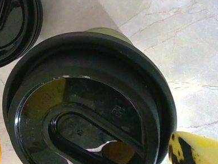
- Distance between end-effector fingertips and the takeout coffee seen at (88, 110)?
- 14 millimeters.
